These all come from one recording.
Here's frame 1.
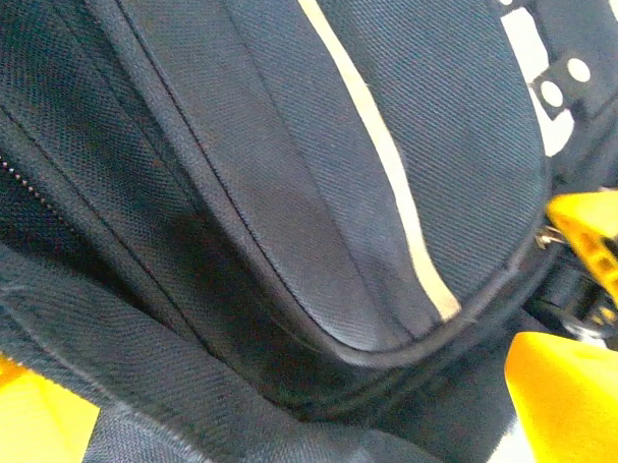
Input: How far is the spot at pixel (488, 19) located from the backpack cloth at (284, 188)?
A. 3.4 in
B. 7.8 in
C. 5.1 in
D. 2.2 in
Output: C
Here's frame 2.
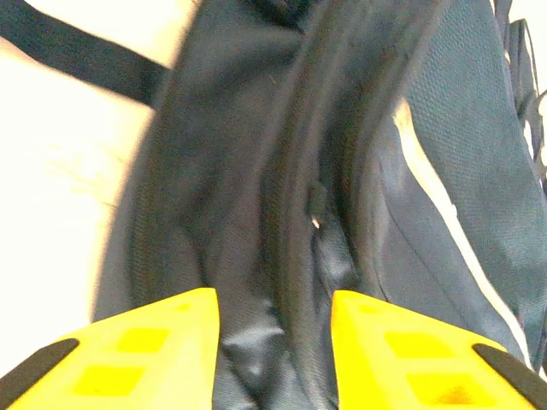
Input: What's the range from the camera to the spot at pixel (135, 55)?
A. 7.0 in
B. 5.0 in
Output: A
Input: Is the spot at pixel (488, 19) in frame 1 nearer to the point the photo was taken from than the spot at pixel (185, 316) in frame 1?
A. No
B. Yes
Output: A
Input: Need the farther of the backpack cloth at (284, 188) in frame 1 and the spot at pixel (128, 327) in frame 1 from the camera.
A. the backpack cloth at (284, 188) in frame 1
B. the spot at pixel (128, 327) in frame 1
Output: A
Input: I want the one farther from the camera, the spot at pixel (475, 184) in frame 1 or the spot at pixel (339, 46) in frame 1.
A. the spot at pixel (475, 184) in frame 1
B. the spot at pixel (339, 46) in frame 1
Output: A
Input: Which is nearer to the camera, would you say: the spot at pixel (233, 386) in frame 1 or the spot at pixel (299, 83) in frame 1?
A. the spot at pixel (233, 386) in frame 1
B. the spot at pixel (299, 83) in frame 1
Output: A
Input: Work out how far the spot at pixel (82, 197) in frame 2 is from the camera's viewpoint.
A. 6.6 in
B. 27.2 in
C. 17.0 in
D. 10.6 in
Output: A
